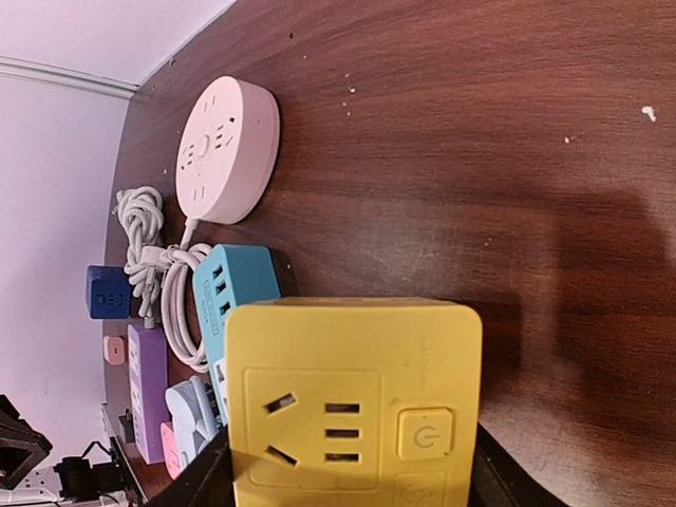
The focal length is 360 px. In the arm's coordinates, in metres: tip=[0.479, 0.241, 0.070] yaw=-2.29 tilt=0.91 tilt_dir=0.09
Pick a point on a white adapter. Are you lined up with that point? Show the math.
White adapter: at (228, 147)
Spot straight below the gripper: (348, 443)
Error right in the image ≈ -0.107 m
Error up in the image ≈ 0.133 m
Image right, in the arm's axes = (cos(yaw), sin(yaw)) = (cos(-2.29), sin(-2.29)) = (-0.659, -0.752)
Image up, in the arm's axes = (-sin(yaw), cos(yaw)) = (0.752, -0.659)
Move = error right × image right + error up × image up = -0.107 × (-0.659, -0.752) + 0.133 × (0.752, -0.659) = (0.171, -0.007) m
New position = tip + move = (0.479, 0.241) + (0.171, -0.007) = (0.650, 0.234) m
Distance to move = √(0.171² + (-0.007)²) = 0.171 m
Lined up (within 0.02 m)? 0.171 ≥ 0.02, so no
